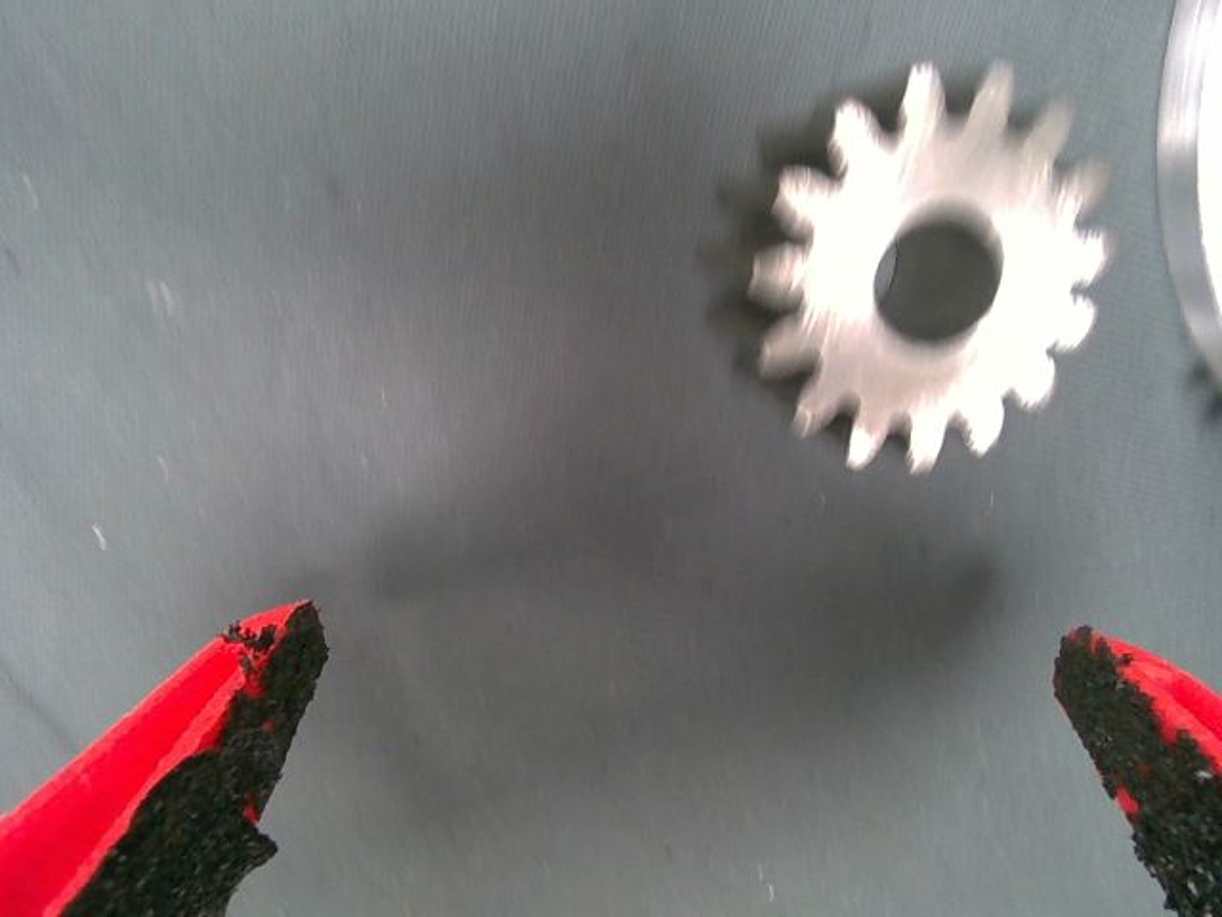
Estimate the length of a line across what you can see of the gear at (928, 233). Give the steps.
Actual span: about 5.5 cm
Endpoints: (925, 65), (934, 462)
Span in the image = sqrt((934 - 925)^2 + (462 - 65)^2) = 397 px
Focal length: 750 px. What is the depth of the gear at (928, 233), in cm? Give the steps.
Depth = focal length * actual span / span in the image = 750 * 5.5 / 397 = 10.4 cm
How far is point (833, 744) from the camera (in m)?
0.139
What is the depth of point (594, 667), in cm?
12.6
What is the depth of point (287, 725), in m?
0.087
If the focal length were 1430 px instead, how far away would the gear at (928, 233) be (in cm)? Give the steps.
Depth = focal length * actual span / span in the image = 1430 * 5.5 / 397 = 19.8 cm
